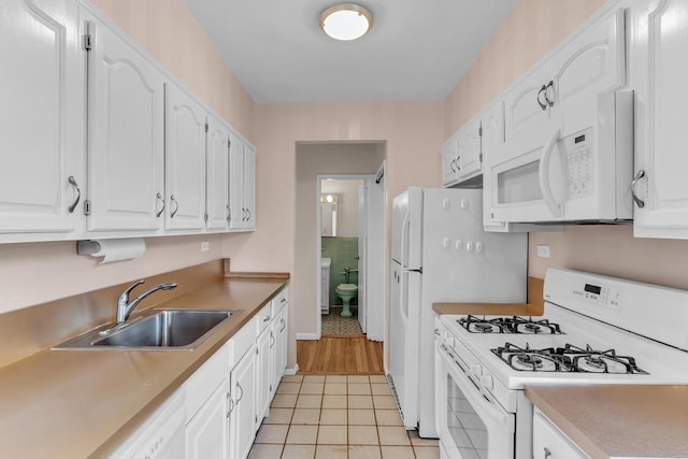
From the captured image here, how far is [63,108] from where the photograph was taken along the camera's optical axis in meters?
0.97

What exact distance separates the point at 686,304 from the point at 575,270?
629 millimetres

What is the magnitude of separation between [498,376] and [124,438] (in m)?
1.08

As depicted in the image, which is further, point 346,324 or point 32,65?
point 346,324

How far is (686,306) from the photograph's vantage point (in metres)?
1.04

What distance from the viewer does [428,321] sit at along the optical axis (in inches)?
88.1

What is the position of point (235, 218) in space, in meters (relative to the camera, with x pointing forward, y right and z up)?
(2.59, -0.79, 0.08)

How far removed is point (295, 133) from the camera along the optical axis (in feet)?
10.7

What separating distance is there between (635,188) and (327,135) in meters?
2.57

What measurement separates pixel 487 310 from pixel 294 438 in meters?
1.45

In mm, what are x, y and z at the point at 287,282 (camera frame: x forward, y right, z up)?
(3107, -495, -462)

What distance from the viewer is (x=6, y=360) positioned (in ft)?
3.60

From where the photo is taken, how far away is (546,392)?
1.01m

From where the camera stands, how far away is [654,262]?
48.9 inches

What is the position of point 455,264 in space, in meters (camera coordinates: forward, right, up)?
(2.24, 0.70, -0.22)

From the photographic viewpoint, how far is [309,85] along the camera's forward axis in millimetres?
2910

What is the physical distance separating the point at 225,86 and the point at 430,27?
147 cm

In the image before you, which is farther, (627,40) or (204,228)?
(204,228)

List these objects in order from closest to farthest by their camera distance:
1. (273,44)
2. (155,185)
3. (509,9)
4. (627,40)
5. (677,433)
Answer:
(677,433) < (627,40) < (155,185) < (509,9) < (273,44)

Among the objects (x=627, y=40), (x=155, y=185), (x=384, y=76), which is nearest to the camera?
(x=627, y=40)

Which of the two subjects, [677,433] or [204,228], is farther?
[204,228]

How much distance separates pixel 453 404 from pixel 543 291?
0.78m

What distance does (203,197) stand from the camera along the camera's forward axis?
1.99 meters
